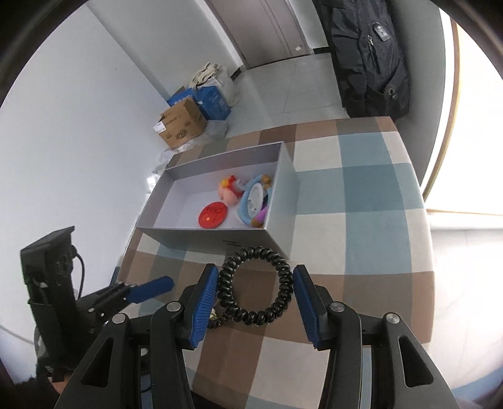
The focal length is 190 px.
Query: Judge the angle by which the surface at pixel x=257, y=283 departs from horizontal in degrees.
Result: 0
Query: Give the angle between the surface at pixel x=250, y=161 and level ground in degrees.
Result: 89
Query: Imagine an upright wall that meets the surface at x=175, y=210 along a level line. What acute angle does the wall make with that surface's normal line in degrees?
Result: 86
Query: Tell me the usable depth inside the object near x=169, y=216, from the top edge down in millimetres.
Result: 60
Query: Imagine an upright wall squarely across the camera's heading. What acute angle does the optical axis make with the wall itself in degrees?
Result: 43
